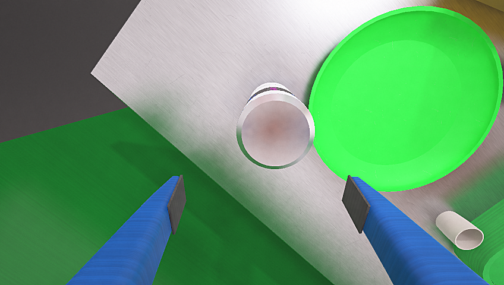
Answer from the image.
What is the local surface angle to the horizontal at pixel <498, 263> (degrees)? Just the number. 0
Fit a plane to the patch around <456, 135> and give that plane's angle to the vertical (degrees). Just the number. 69
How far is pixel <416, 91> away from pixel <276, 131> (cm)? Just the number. 20.7
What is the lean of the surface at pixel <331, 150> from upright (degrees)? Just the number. 66
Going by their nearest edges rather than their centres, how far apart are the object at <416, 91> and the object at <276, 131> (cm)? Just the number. 1.4
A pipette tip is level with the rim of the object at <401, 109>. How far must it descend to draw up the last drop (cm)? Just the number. 1.5
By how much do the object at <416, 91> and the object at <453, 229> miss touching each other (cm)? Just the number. 6.5
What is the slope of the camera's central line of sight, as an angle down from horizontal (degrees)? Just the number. 72
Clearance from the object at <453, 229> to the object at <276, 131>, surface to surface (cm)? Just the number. 24.2
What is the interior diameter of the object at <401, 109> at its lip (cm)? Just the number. 19.3
